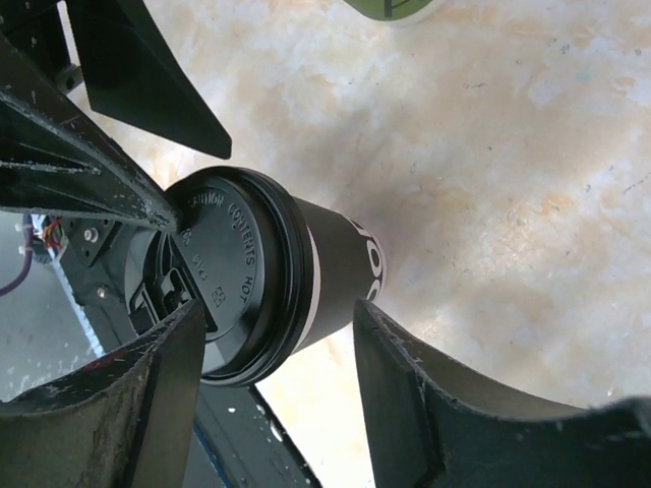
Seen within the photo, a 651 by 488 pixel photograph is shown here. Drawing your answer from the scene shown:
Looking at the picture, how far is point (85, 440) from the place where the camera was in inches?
2.24

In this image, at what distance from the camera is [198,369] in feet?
0.426

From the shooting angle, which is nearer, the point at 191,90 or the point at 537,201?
the point at 191,90

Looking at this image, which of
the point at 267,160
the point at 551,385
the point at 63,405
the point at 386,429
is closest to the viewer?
the point at 63,405

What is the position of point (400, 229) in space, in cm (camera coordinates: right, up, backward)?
(4.2, 0.8, -25.4)

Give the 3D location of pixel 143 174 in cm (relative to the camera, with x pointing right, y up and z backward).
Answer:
(-6.9, 2.7, -16.3)

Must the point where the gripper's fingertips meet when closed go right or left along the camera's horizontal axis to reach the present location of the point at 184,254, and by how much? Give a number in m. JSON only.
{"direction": "left", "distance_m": 0.042}

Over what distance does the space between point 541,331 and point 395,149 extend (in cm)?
12.2

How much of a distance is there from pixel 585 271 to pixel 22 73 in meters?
0.237

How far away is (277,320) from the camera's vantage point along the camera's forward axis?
0.523ft

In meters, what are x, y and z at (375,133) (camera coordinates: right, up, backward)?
(0.029, 0.065, -0.263)

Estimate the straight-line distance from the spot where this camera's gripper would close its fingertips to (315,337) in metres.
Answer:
0.041

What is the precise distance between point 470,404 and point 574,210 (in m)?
0.176

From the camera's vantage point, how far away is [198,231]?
0.173 meters

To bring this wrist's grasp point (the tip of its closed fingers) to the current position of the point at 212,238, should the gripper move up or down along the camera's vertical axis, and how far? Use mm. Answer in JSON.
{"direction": "up", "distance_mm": 24}

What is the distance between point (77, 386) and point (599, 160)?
0.224 metres

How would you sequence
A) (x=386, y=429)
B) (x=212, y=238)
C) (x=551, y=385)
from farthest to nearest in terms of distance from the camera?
(x=551, y=385) → (x=212, y=238) → (x=386, y=429)

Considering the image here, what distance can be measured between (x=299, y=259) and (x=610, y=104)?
0.161 m

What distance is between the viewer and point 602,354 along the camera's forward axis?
0.672 feet

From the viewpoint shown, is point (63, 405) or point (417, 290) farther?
point (417, 290)

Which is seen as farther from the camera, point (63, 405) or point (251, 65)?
point (251, 65)

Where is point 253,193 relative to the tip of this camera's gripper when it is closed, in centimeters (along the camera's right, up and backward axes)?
(-1.2, 4.1, -1.8)

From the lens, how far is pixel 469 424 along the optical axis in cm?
5.7

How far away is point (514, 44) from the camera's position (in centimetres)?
22.7

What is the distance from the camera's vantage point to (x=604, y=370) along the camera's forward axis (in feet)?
0.670

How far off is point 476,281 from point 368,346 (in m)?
0.128

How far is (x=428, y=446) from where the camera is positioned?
7.3 centimetres
